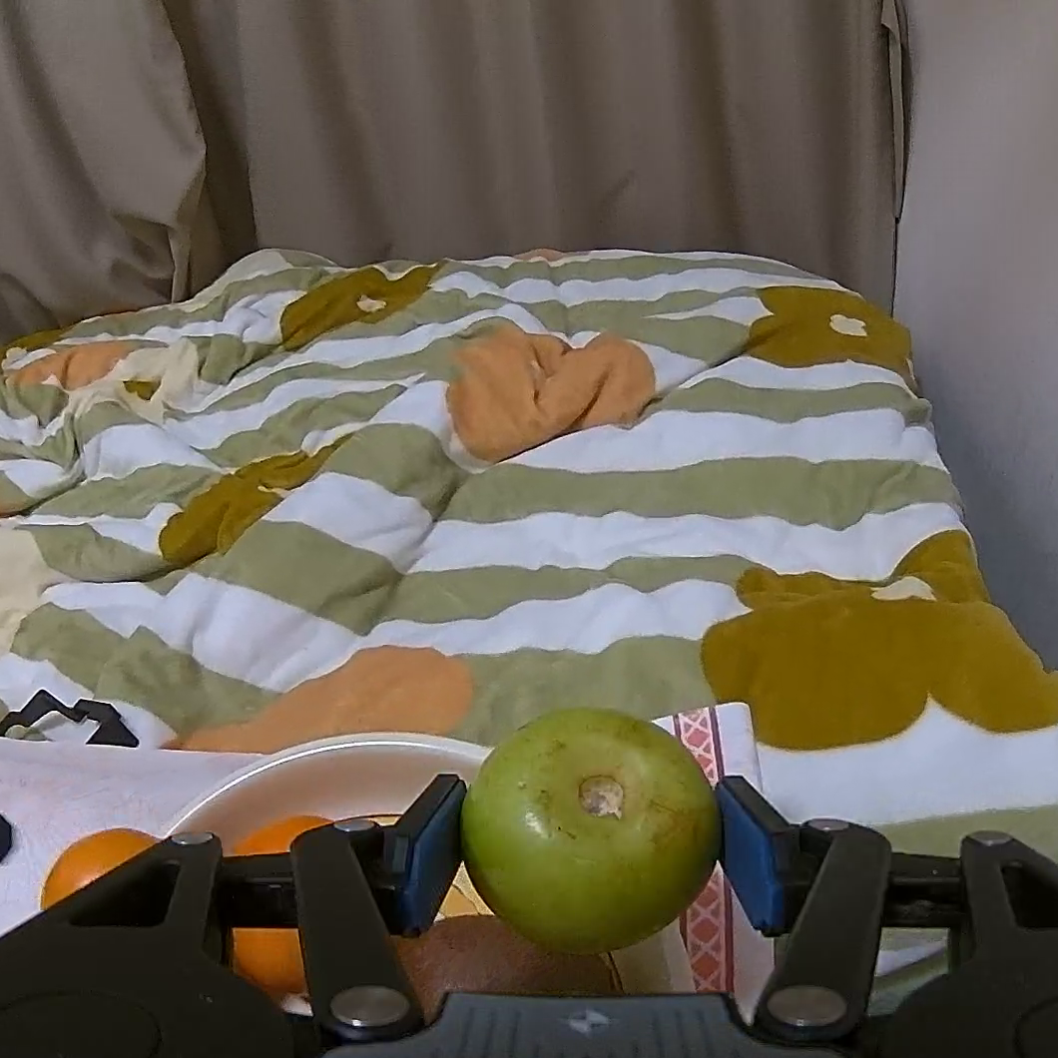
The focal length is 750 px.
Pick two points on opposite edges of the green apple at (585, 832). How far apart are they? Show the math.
Real size ≈ 4.4 cm
Endpoints: (500, 919), (678, 740)
Apparent size = √((678 − 500)² + (919 − 740)²) = 252 px
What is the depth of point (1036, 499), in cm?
72.0
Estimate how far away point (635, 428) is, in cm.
72.7
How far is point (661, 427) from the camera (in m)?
0.722
